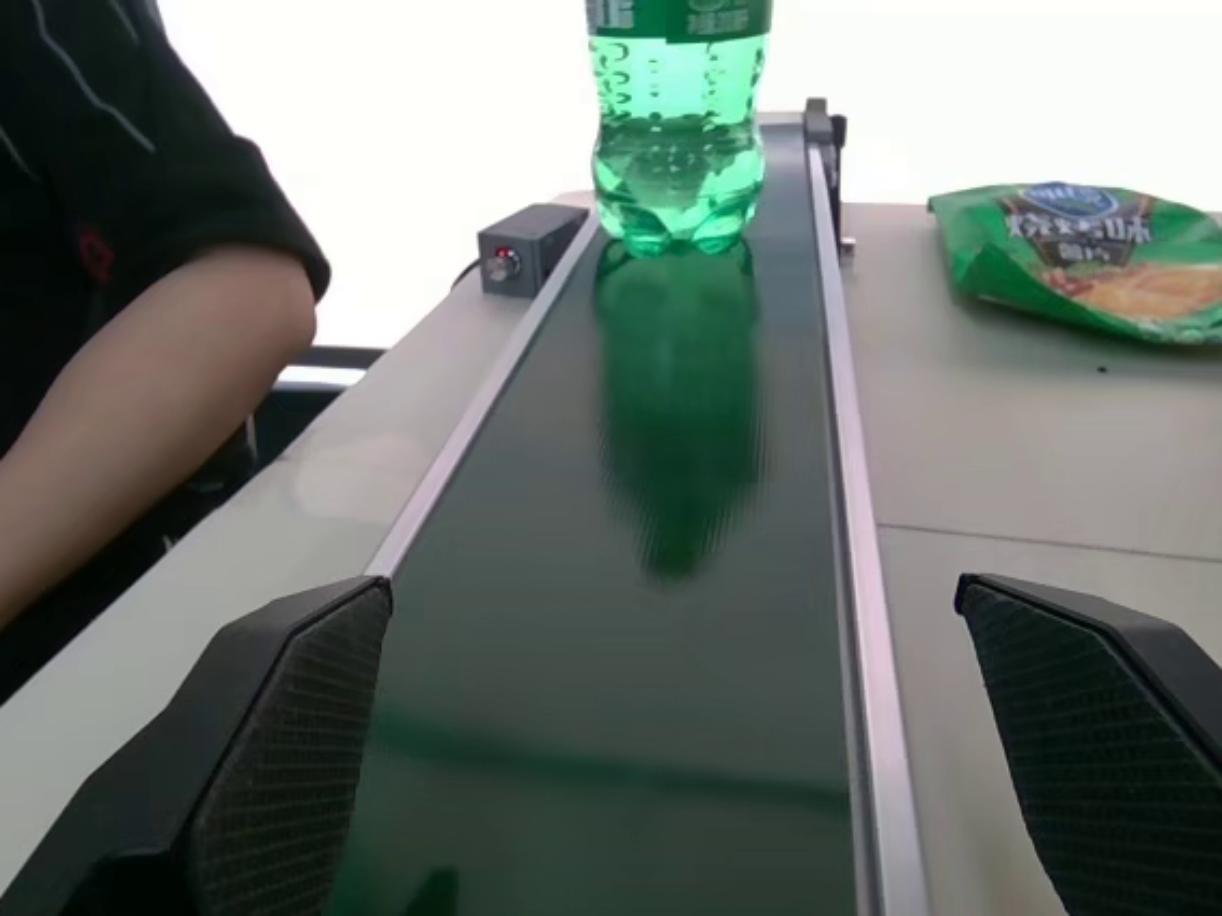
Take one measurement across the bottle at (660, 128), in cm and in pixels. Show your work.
Physical span ≈ 5.6 cm
Edge pixels: (600, 128), (757, 128)
Span in the image = 757 − 600 = 157 px
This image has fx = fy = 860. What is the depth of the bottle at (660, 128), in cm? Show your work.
Depth = focal length × physical span / span in the image = 860 × 5.6 / 157 = 30.7 cm
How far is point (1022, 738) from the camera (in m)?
0.090
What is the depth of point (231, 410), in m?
0.447
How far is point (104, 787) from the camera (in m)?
0.061
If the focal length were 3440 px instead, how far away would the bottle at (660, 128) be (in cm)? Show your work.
Depth = focal length × physical span / span in the image = 3440 × 5.6 / 157 = 122.7 cm
